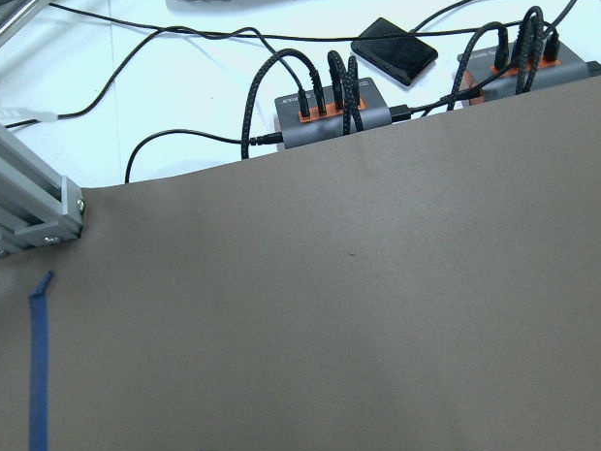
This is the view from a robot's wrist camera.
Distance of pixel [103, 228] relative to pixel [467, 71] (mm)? 330 mm
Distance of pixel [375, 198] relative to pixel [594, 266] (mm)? 126 mm
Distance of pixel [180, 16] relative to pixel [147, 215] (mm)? 311 mm
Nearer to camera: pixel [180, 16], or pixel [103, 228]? pixel [103, 228]
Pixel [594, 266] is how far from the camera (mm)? 248 mm
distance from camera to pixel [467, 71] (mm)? 401 mm
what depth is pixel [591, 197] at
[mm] 264 mm
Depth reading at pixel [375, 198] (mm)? 274 mm
